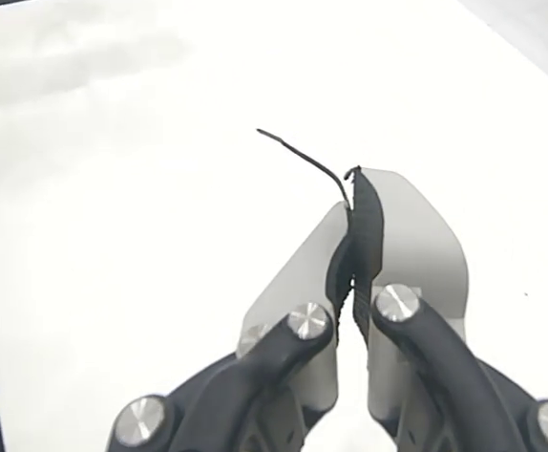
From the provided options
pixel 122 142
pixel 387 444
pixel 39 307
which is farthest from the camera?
pixel 122 142

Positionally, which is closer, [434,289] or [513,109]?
[434,289]

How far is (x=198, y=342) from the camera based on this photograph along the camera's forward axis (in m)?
0.339

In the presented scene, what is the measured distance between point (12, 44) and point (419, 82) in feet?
1.401

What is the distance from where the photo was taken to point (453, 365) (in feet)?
0.232

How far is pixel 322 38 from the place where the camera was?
1.580ft

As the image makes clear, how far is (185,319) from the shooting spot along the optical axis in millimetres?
349

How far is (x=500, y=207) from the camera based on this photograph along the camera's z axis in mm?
353

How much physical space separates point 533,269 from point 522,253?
0.017m

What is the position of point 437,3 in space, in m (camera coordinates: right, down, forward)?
(0.207, -0.285, 0.489)

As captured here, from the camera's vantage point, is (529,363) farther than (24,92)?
No

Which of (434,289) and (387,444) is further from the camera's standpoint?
(387,444)

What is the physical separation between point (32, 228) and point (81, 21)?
25.6 centimetres

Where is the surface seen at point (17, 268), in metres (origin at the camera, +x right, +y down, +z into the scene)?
(-0.184, 0.029, 0.389)

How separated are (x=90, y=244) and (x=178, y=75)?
19.3cm

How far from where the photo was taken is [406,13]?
489 millimetres

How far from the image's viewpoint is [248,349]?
0.280 feet

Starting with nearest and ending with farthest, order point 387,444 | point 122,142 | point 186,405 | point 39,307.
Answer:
point 186,405 → point 387,444 → point 39,307 → point 122,142

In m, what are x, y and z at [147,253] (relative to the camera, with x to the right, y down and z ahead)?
(-0.094, 0.020, 0.382)

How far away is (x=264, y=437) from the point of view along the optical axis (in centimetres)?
7.9

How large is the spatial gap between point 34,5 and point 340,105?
14.32 inches

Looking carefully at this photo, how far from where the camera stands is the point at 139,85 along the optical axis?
47.1 centimetres

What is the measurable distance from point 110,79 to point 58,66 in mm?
55
